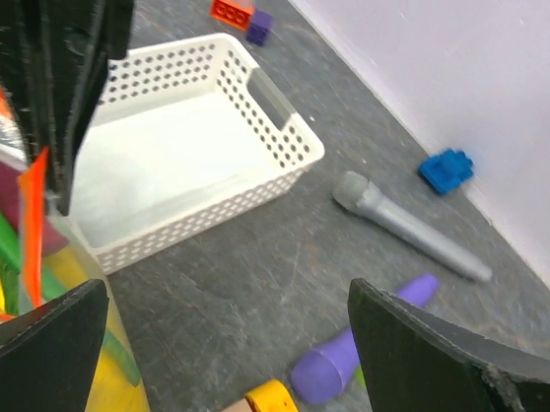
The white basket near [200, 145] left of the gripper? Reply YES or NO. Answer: YES
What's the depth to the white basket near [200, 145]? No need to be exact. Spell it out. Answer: fifty-four centimetres
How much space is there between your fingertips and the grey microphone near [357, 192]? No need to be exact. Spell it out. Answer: forty-one centimetres
